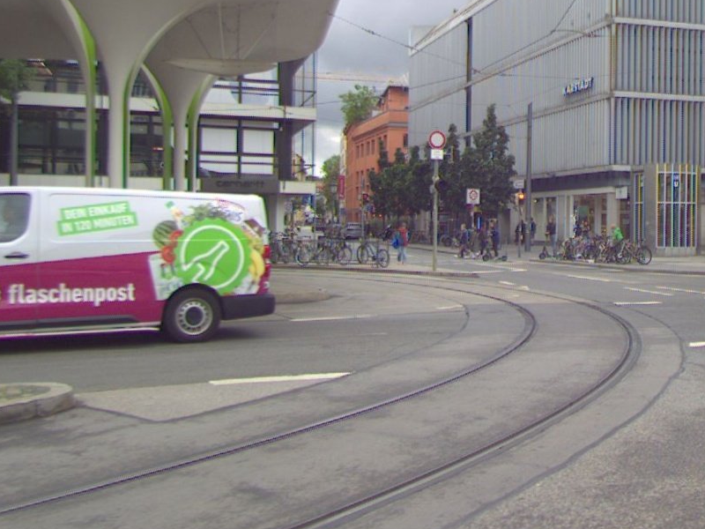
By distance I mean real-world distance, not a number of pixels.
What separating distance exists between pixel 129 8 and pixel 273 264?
8.05 m

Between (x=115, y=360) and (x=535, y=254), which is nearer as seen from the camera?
(x=115, y=360)

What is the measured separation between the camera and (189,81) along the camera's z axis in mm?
23313

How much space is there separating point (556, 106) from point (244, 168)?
65.7 ft

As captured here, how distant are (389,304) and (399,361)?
22.2 ft

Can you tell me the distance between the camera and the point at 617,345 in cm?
1024

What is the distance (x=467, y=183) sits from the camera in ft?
163

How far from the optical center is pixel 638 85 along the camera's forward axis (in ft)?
151

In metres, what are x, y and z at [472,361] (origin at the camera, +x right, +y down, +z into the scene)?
(1.26, 0.98, 9.06)

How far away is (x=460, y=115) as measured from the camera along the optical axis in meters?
71.7

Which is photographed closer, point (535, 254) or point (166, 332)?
point (166, 332)

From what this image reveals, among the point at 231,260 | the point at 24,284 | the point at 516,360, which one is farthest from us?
the point at 231,260

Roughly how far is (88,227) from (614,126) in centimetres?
3968

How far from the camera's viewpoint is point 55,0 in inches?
691

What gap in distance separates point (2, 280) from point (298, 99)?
114 ft

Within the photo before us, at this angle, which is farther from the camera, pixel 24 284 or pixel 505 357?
pixel 24 284

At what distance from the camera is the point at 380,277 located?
23.6 meters

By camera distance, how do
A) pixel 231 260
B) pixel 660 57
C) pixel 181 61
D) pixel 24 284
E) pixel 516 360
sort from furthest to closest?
pixel 660 57 > pixel 181 61 > pixel 231 260 > pixel 24 284 > pixel 516 360

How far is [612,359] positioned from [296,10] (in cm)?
1490

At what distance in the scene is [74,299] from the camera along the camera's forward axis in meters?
11.0

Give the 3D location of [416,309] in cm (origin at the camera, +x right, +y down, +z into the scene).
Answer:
(109, 73, 1474)

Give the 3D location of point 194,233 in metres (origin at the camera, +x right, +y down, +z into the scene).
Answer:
(-1.93, -0.40, 11.52)

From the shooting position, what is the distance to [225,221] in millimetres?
11700
